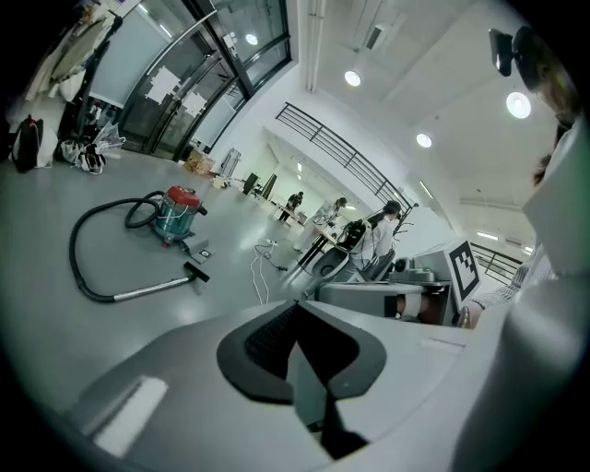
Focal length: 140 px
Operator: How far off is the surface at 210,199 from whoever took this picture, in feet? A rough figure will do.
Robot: approximately 8 ft
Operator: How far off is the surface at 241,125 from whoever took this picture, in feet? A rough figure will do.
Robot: approximately 11 ft
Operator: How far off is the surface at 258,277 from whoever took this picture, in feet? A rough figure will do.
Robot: approximately 5 ft
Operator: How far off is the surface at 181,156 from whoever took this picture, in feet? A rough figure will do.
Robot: approximately 8 ft
